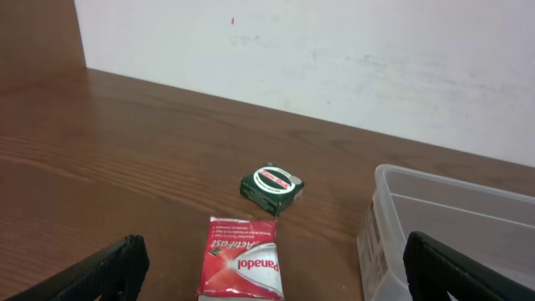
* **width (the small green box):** 6.1 cm.
